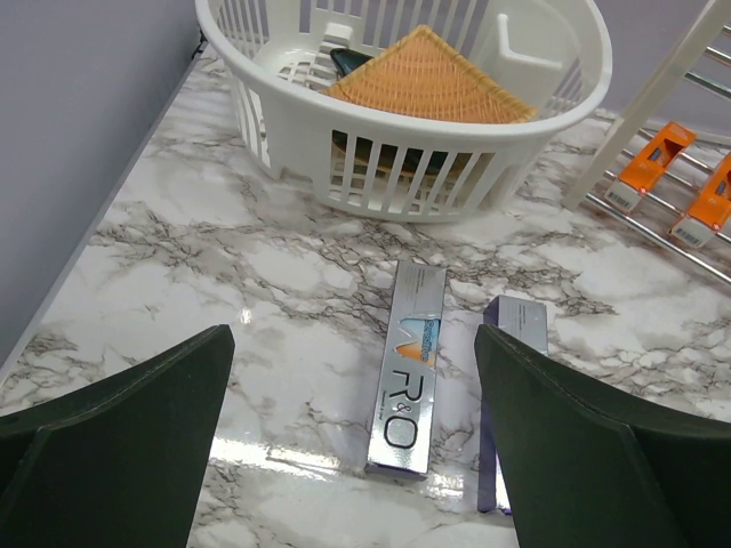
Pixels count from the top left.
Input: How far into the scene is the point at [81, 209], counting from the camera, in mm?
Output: Roughly 468 millimeters
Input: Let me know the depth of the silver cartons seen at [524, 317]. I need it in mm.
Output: Roughly 413 millimeters
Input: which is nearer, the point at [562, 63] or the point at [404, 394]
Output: The point at [404, 394]
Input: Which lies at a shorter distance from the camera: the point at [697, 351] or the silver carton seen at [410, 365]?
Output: The silver carton seen at [410, 365]
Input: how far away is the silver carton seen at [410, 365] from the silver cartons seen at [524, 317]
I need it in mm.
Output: Roughly 122 millimeters
